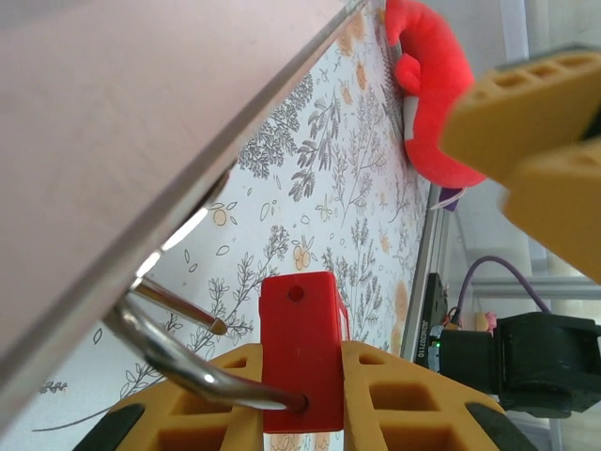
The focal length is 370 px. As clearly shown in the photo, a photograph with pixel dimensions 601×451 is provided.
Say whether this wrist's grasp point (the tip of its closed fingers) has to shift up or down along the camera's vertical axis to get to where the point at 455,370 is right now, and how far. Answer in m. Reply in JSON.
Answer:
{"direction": "down", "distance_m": 0.108}

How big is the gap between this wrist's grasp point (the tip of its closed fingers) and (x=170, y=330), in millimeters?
61

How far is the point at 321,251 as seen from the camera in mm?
232

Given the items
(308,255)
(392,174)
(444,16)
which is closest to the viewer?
(308,255)

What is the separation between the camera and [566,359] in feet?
1.023

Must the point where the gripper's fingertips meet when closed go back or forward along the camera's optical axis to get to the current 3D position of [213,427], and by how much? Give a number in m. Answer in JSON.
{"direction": "back", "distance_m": 0.035}

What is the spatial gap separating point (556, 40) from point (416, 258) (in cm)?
34.6

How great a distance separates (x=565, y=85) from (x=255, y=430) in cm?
14.3

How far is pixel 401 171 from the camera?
39.3 centimetres

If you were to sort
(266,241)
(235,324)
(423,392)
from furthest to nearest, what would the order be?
1. (266,241)
2. (235,324)
3. (423,392)

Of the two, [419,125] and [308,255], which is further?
[419,125]

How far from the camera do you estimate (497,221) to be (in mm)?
665

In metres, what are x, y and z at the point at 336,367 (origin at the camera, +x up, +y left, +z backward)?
(-0.033, -0.009, -0.086)

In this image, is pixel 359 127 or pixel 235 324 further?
pixel 359 127

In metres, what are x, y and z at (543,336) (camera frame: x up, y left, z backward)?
(-0.099, -0.221, -0.327)

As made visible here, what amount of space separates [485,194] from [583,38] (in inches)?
10.16

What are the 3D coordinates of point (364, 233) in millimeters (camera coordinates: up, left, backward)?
(-6, -54, -294)

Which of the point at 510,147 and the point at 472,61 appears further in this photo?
the point at 472,61

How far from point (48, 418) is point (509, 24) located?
0.581 meters

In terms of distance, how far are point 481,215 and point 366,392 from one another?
27.12 inches

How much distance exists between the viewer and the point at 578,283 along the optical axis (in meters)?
0.636

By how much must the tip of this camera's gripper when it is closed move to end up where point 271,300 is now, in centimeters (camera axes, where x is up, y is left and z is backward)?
(1.5, 0.8, -0.5)

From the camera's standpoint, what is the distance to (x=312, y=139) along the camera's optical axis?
0.771 feet

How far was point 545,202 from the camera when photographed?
9.1cm

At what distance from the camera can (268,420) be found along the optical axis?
8.1 centimetres

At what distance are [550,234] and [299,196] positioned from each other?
139mm

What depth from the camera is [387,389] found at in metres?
0.070
